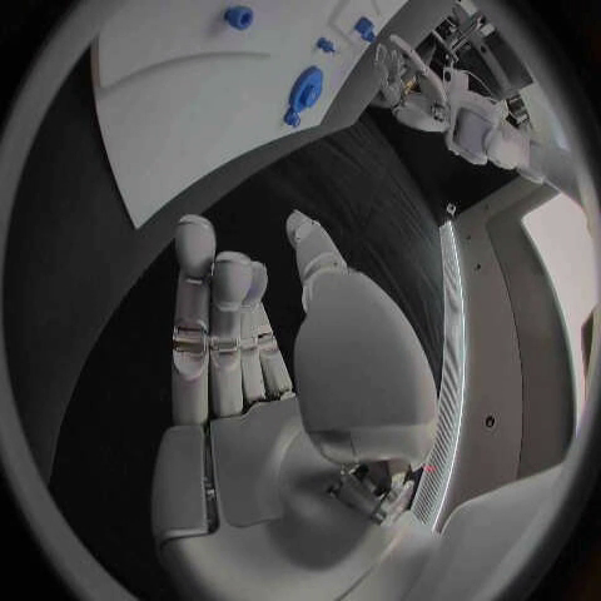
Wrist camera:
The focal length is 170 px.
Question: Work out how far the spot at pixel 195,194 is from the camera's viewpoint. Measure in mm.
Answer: Roughly 178 millimetres from the viewpoint.

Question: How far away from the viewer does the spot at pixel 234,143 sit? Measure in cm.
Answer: Depth: 16.1 centimetres.

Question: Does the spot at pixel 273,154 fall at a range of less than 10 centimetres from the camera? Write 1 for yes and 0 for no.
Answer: 0

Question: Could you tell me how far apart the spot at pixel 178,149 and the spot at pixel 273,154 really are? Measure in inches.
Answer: My estimate is 8.8 inches.

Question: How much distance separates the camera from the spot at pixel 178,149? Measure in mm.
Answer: I'd estimate 102 millimetres.

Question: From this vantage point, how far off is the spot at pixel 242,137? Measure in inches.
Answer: The spot at pixel 242,137 sits about 6.4 inches away.

